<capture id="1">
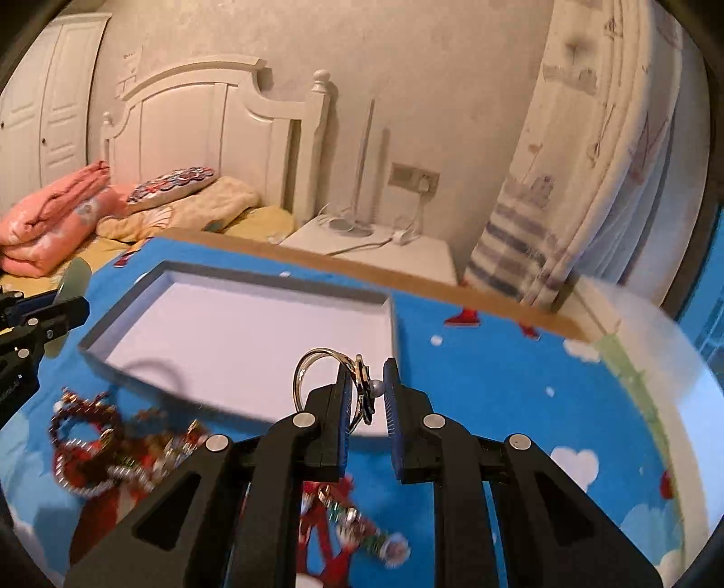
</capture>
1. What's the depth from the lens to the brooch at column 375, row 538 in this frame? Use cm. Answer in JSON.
{"estimate_cm": 12.3}
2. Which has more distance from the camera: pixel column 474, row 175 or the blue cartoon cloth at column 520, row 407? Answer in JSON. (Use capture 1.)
{"estimate": "pixel column 474, row 175"}
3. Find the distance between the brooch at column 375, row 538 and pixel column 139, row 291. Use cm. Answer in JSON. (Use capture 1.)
{"estimate_cm": 33.0}
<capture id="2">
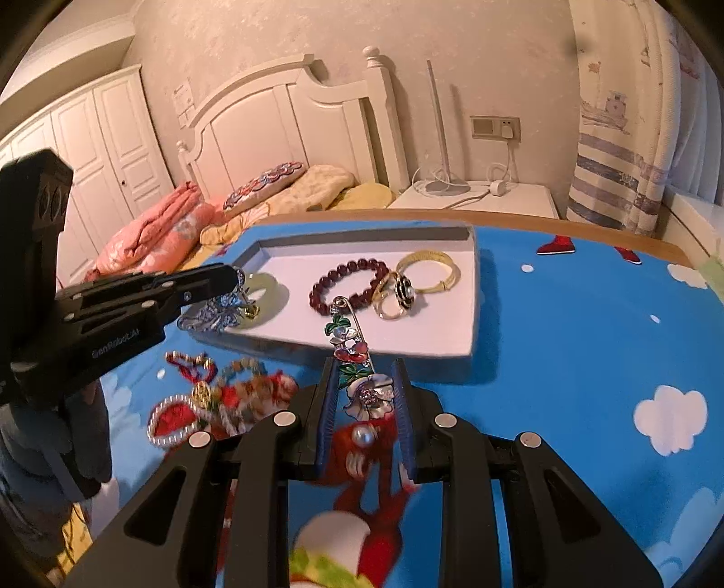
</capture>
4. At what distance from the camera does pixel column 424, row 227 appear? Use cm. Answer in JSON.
{"estimate_cm": 29.1}
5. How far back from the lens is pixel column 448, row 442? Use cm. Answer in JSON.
{"estimate_cm": 6.7}
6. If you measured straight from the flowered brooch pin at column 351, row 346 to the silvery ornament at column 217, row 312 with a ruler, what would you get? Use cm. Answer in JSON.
{"estimate_cm": 10.8}
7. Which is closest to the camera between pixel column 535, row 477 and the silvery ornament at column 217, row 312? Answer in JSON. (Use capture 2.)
{"estimate": "pixel column 535, row 477"}
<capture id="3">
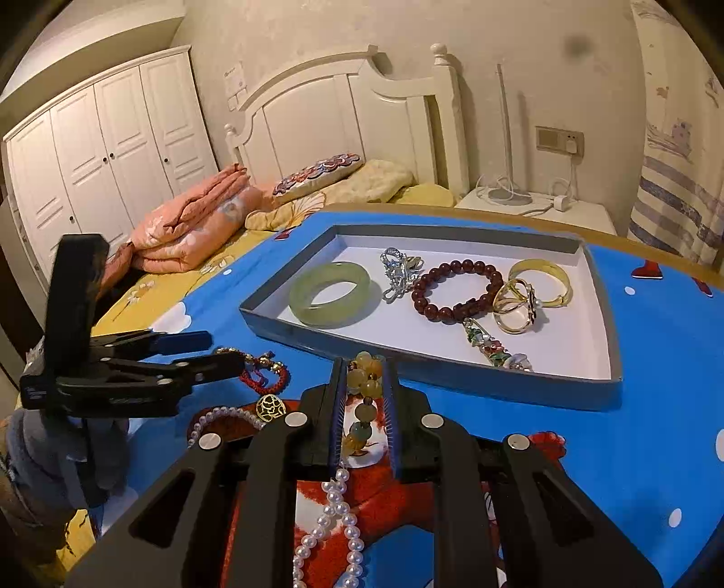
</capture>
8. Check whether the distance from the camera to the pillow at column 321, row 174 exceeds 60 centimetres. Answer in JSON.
{"estimate": true}
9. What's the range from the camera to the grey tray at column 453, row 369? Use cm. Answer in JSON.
{"estimate_cm": 14.9}
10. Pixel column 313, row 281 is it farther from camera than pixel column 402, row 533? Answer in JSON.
{"estimate": true}
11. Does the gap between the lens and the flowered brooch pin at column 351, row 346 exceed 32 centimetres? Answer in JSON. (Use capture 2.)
{"estimate": false}
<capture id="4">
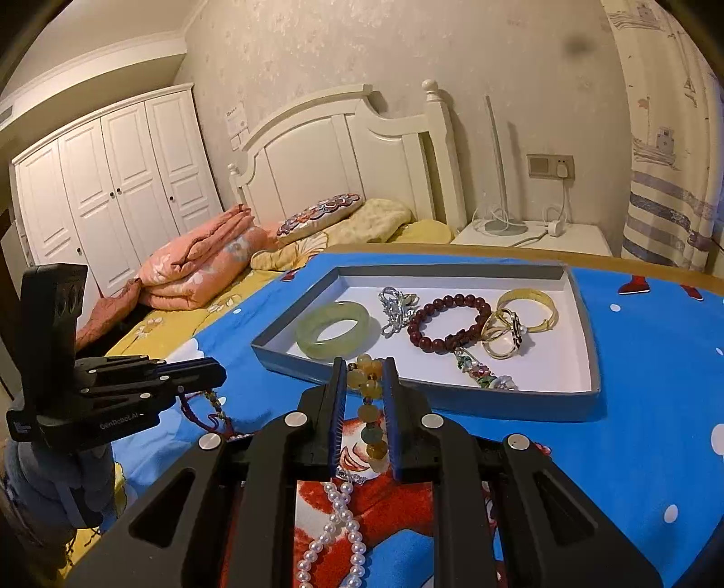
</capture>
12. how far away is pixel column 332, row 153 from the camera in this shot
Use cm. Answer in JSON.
{"estimate_cm": 117.6}
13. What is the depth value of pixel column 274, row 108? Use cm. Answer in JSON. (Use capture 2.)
{"estimate_cm": 100.1}
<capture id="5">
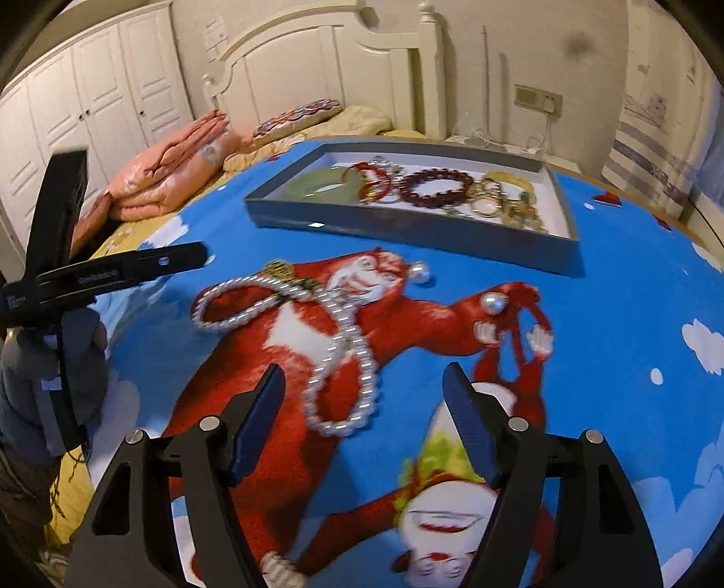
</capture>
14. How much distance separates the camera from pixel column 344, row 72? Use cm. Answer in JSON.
{"estimate_cm": 89.6}
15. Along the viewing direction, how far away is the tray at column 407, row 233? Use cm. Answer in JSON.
{"estimate_cm": 20.2}
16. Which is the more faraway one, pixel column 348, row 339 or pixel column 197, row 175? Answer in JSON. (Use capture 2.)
{"estimate": "pixel column 197, row 175"}
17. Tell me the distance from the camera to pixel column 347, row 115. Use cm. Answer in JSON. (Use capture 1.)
{"estimate_cm": 85.0}
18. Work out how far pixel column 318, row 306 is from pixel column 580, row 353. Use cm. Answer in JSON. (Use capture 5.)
{"estimate_cm": 16.7}
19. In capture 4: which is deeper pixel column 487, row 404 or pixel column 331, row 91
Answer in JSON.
{"estimate": "pixel column 331, row 91"}
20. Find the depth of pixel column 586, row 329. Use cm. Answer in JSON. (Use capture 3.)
{"estimate_cm": 16.6}
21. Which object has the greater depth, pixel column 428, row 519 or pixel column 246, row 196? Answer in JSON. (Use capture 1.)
{"estimate": "pixel column 246, row 196"}
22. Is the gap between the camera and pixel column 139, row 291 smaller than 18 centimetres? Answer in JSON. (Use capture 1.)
{"estimate": false}
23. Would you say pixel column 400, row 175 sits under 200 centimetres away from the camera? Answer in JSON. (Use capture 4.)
{"estimate": true}
